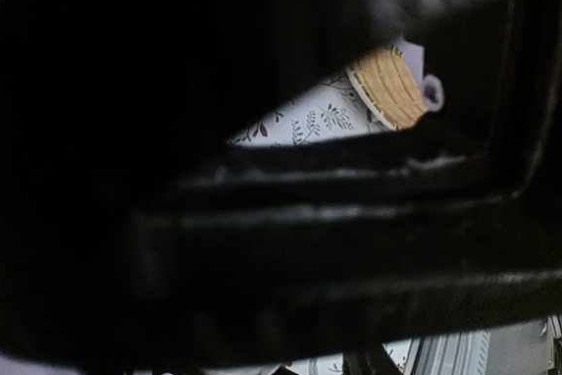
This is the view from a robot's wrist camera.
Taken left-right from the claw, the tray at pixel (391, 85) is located 140 millimeters to the right.
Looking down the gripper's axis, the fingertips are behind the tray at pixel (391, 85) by 396 millimeters.
